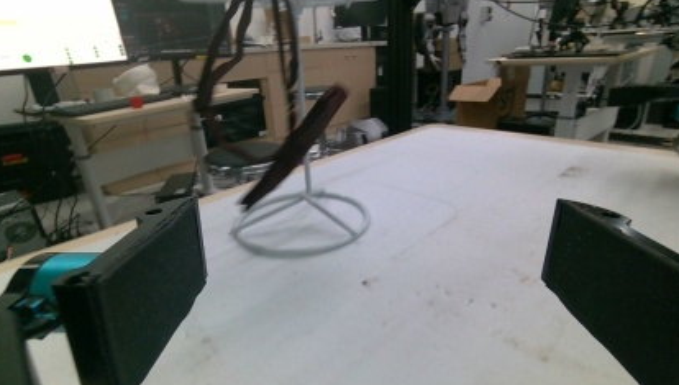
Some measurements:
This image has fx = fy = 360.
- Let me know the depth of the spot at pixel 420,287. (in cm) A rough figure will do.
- roughly 26 cm
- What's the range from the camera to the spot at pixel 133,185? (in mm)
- roughly 2497 mm
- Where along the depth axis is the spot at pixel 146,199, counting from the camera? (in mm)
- roughly 2322 mm
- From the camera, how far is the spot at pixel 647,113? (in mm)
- roughly 411 mm
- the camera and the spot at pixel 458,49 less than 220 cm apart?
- no
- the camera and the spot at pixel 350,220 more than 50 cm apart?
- no
